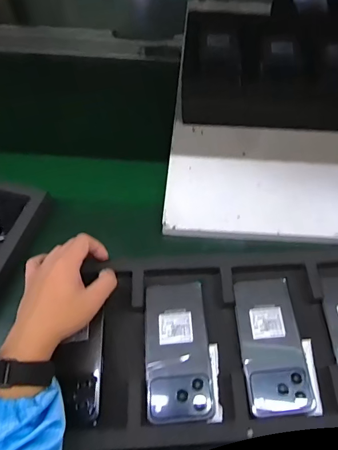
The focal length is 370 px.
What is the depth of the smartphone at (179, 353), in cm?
44.1
